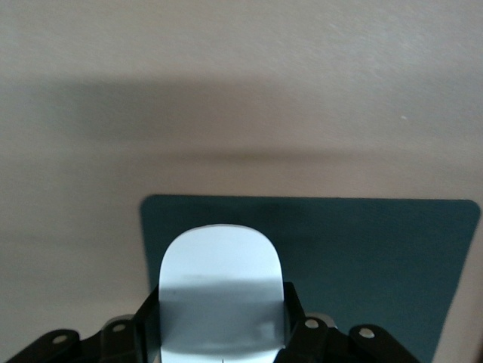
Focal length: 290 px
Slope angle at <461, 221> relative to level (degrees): 0
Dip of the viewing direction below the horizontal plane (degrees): 70
